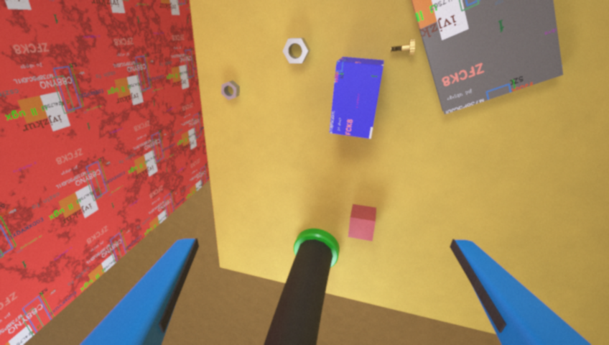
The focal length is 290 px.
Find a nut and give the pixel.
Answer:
[289, 53]

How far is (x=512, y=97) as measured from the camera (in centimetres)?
38.8

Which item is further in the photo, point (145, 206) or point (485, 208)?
point (145, 206)

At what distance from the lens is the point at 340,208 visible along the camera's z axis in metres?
0.531

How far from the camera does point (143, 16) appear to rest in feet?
2.170

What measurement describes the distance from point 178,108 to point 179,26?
0.702 feet

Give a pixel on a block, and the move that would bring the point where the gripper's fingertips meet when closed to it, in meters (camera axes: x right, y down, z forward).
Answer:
[362,222], offset (0.087, 0.055, 0.367)

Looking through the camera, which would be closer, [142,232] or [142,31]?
[142,31]

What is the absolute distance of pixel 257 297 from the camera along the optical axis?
200.0cm

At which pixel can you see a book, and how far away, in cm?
[487, 47], 35.6 cm

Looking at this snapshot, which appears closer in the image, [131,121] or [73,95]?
[73,95]

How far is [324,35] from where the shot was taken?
0.410 m

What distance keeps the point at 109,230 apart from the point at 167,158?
0.781 feet

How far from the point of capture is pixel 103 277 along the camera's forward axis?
237.0 centimetres

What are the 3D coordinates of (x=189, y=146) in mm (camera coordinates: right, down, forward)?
(-357, -82, 914)

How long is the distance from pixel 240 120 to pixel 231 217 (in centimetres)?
21.4

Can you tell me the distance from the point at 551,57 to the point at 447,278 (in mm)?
385

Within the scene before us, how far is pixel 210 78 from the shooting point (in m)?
0.482

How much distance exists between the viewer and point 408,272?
0.558 meters

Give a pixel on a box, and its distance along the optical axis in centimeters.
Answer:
(355, 96), 37.7 centimeters

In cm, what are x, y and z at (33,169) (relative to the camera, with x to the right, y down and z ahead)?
(-45.4, -0.5, 49.1)

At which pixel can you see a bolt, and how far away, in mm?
(405, 47), 381 mm
